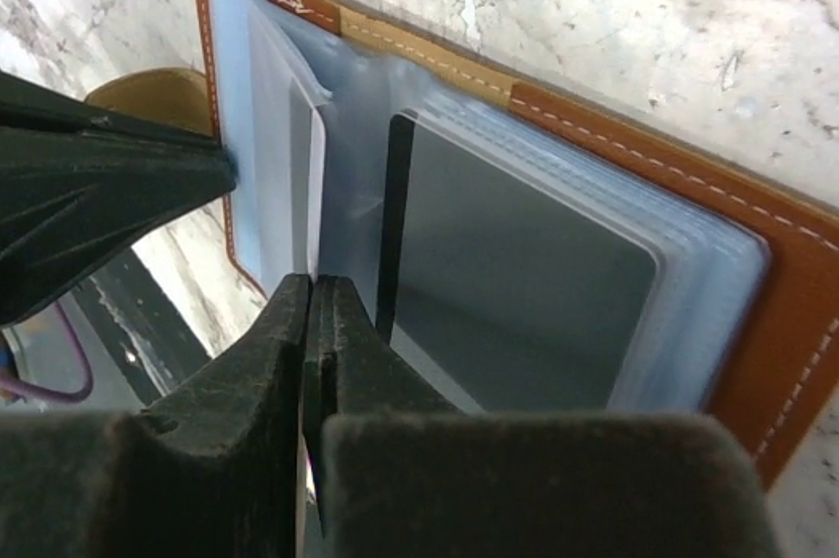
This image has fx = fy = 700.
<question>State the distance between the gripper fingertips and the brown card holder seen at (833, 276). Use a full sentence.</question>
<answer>Measured from the fingertips, the brown card holder seen at (833, 276) is 4 inches away.</answer>
